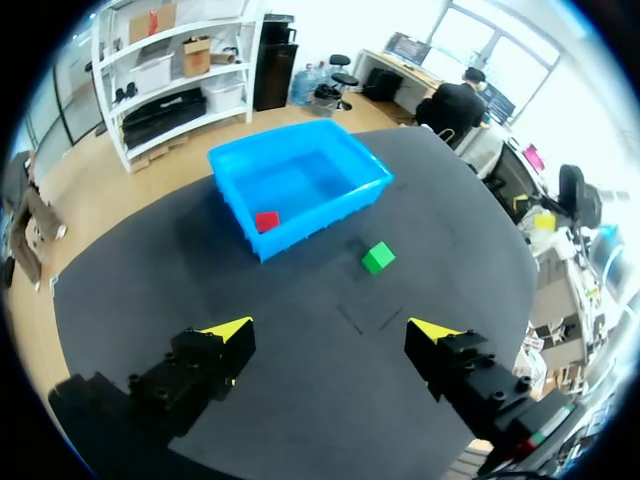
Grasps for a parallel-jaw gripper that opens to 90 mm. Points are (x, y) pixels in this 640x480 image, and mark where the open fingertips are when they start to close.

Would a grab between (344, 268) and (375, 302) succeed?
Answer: No

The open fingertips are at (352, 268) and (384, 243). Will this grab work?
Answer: Yes

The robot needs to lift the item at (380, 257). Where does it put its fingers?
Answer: [[365, 247], [388, 271]]

